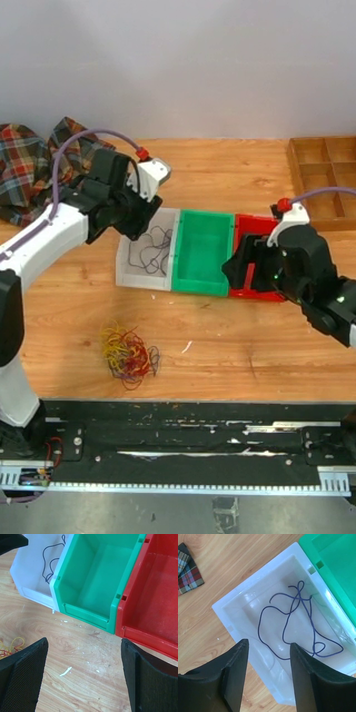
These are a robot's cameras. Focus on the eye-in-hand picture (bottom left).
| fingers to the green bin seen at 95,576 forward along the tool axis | 21.0 cm |
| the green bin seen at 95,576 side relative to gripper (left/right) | Right |
